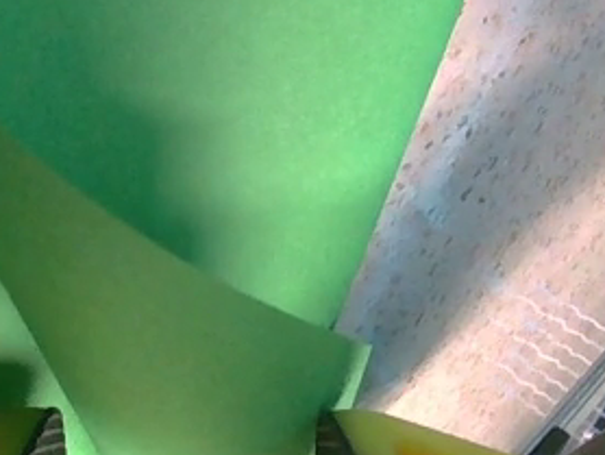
The surface at (381,419) has a depth from the camera of 89 mm.
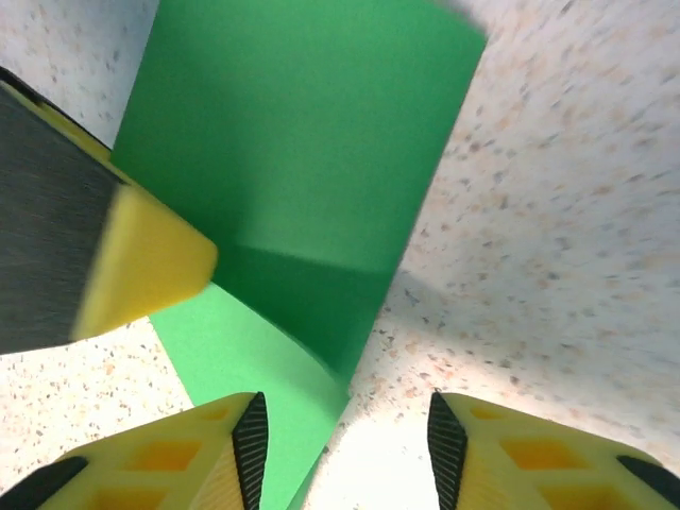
The surface at (432,283) has a depth from the camera of 142 mm.
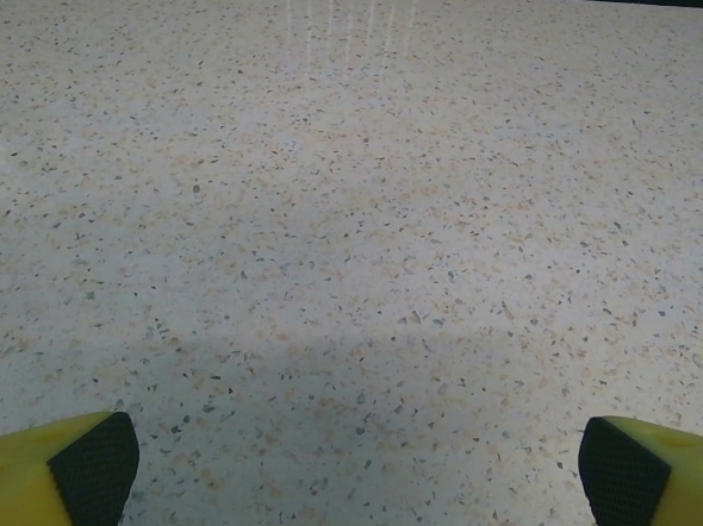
The surface at (462,484) has a depth from the camera of 152 mm.
